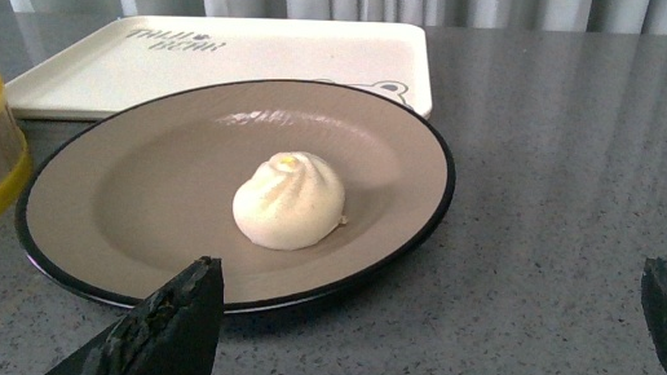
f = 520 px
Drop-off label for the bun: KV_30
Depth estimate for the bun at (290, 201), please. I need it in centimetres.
around 24.6cm

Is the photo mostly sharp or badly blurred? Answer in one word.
Sharp

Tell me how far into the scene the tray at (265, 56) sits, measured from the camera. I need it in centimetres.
around 57.3cm

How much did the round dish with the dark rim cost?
I can't tell what the dish cost from a photo.

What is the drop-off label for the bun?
The drop-off label for the bun is KV_30.

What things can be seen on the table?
A bun, a dark-rimmed plate, a cream tray and part of a yellowish object

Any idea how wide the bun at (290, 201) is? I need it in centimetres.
around 5.5cm

